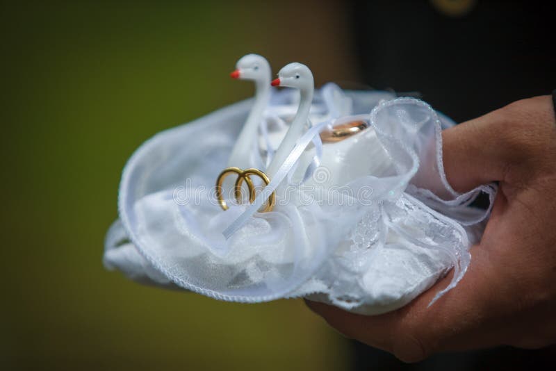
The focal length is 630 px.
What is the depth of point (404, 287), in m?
0.233
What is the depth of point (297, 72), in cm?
24.7
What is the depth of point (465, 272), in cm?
23.9
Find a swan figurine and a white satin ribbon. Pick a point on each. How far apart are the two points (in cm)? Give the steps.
Swan figurine: pixel (336, 151), depth ~ 26.0 cm
White satin ribbon: pixel (275, 179), depth ~ 23.7 cm
Gap in the image plane ~ 2.7 cm
Depth gap = 26.0 - 23.7 = 2.3 cm
Total distance = sqrt(gap in the image plane**2 + depth gap**2) = sqrt(2.7**2 + 2.3**2) = 3.5 cm
